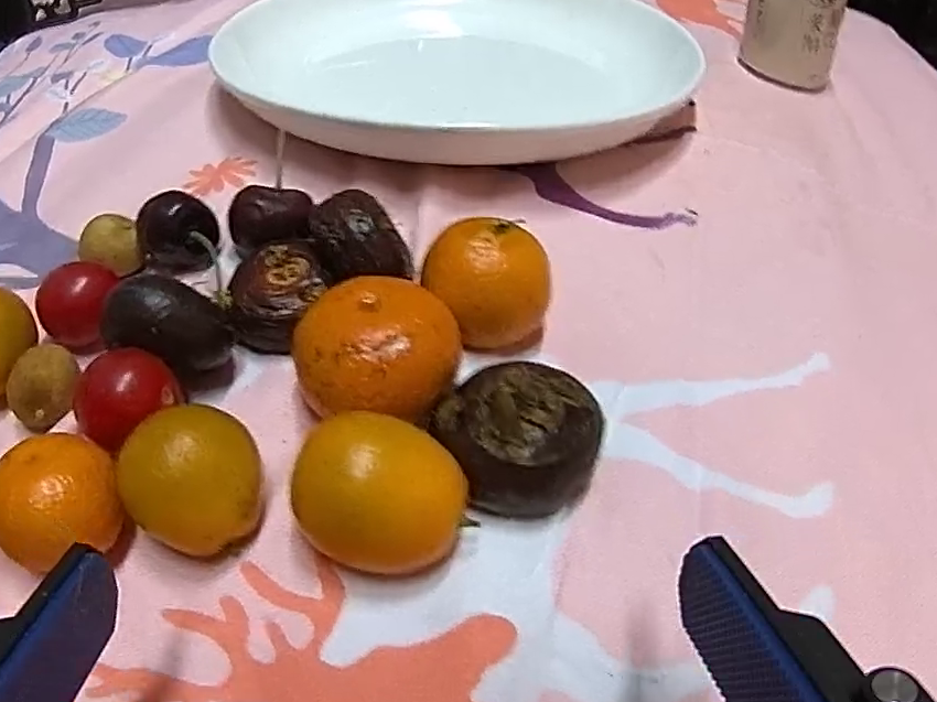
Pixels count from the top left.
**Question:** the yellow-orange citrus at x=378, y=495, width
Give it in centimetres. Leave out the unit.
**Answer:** 4.0

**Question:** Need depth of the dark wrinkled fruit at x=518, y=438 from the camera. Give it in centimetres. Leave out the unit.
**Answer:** 15.8

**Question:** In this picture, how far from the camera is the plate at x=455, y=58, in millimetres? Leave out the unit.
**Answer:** 359

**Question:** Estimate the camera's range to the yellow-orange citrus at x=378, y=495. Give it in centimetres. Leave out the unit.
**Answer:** 14.3

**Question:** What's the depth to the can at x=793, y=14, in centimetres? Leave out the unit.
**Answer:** 32.5

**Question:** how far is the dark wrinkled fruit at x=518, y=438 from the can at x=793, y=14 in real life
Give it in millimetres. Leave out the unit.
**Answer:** 351

